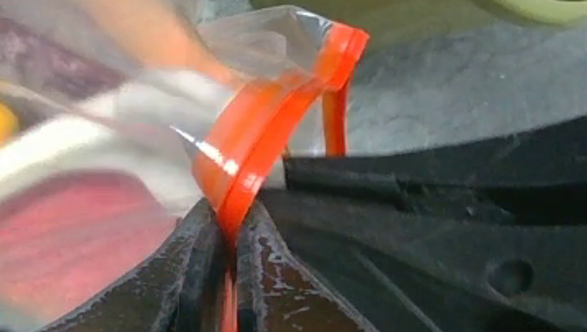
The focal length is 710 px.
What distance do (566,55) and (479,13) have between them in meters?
0.252

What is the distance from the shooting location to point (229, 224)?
0.434 ft

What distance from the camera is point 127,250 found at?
23.2cm

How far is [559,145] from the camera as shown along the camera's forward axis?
0.152 meters

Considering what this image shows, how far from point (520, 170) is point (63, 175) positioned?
0.144 meters

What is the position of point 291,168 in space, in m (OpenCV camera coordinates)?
(-0.001, 0.000, 0.181)

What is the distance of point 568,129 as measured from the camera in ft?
0.504

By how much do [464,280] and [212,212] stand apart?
2.08 inches

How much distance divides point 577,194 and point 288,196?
0.218 feet

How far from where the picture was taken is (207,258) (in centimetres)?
11.1

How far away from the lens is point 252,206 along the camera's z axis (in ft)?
0.443

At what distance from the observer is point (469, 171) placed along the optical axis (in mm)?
161

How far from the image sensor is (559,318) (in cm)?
13.2

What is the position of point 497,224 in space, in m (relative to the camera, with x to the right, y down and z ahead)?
(0.043, 0.012, 0.155)

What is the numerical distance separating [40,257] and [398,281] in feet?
0.429

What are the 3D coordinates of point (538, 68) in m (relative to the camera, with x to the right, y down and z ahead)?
(0.164, -0.066, 0.481)

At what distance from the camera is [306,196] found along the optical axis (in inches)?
6.92
